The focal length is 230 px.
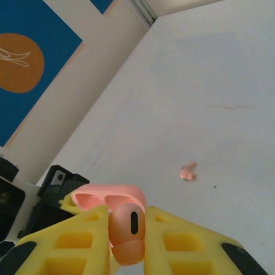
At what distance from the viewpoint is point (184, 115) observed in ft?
1.412

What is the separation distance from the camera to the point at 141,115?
517 mm

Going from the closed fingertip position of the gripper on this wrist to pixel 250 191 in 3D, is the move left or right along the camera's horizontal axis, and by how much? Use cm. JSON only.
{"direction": "right", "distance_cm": 14.5}

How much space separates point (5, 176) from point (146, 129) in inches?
13.13

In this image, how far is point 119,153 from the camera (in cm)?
49.2

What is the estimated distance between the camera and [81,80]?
0.734 m

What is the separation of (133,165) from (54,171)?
0.233 metres

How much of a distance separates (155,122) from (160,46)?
28.1 cm

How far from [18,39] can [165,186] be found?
0.562 m

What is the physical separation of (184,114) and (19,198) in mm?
328

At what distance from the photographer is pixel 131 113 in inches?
21.49

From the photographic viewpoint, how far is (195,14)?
607mm

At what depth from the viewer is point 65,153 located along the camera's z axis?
0.656 m

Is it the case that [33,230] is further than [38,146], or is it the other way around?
[38,146]

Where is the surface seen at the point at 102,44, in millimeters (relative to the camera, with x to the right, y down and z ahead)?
(-118, -309, 743)

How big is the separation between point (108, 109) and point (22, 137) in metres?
0.287

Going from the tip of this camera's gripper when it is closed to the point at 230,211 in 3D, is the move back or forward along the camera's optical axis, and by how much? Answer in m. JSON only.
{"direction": "forward", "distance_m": 0.195}

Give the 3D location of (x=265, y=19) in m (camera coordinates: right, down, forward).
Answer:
(0.240, -0.221, 0.430)

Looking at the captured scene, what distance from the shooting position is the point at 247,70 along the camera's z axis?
15.47 inches

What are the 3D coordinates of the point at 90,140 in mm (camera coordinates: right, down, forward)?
(-128, 7, 605)

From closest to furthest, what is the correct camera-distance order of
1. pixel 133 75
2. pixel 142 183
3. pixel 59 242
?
pixel 59 242
pixel 142 183
pixel 133 75

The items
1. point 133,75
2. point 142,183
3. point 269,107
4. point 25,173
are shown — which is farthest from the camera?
point 25,173

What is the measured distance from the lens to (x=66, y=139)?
0.756 m

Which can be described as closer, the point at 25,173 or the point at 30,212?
the point at 30,212

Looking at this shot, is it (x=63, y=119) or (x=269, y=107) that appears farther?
(x=63, y=119)

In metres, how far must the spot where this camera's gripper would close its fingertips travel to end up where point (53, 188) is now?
0.128

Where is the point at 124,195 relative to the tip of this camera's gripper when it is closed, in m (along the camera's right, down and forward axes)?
(-0.004, 0.001, 0.042)
